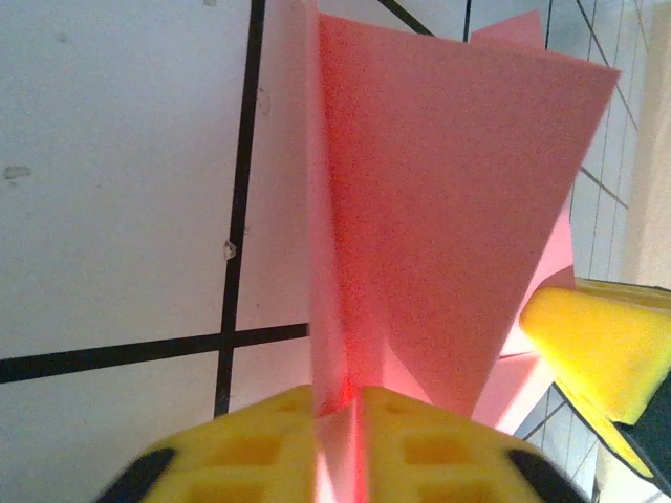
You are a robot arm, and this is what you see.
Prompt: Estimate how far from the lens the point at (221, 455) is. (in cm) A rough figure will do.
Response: Approx. 6 cm

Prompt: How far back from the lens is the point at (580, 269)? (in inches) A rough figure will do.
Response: Approx. 14 in

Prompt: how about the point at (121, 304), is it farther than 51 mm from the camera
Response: Yes

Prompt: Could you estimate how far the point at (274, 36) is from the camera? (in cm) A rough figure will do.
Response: Approx. 10 cm

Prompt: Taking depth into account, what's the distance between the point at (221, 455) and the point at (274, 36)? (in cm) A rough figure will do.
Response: Approx. 9 cm

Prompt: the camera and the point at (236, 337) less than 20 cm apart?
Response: Yes

